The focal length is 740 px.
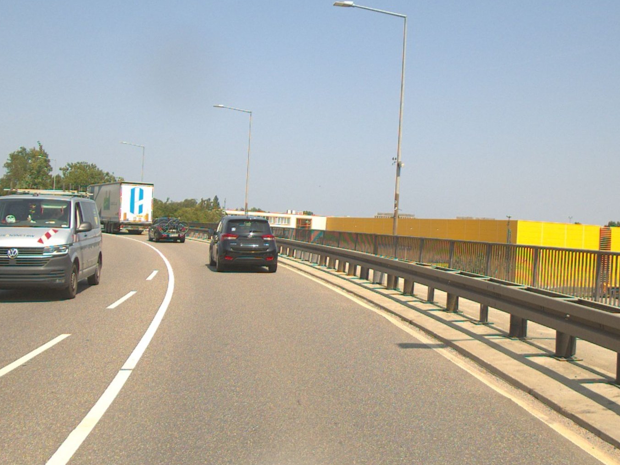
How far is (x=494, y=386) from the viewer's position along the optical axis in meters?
6.77

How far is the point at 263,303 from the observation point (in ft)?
43.6

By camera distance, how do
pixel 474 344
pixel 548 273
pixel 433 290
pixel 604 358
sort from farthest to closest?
pixel 548 273 → pixel 433 290 → pixel 474 344 → pixel 604 358

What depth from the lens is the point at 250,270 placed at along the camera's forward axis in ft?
71.5

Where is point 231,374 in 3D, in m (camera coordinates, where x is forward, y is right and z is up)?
(7.09, -0.75, -1.29)

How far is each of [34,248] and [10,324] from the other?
12.1ft

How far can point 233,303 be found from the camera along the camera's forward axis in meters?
13.2

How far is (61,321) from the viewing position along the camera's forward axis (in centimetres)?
1064

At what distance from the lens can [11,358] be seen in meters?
7.68

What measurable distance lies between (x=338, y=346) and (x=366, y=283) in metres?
7.97

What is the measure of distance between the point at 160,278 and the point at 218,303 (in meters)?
6.09

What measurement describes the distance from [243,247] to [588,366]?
46.7 feet

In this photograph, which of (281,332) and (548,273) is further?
(548,273)

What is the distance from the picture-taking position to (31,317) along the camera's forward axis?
1110 centimetres

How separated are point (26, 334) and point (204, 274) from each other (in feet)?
35.4

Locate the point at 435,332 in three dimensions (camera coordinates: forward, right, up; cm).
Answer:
(979, 165, -126)

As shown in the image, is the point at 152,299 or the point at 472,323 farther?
the point at 152,299

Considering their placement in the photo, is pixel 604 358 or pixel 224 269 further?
pixel 224 269

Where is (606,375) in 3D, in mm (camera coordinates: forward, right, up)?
(6763, 2700, -1238)

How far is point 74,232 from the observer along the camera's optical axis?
14.4 meters

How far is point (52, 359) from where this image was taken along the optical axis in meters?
7.79

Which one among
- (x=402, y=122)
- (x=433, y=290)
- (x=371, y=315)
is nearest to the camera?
(x=371, y=315)

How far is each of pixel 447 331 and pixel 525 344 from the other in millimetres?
1284
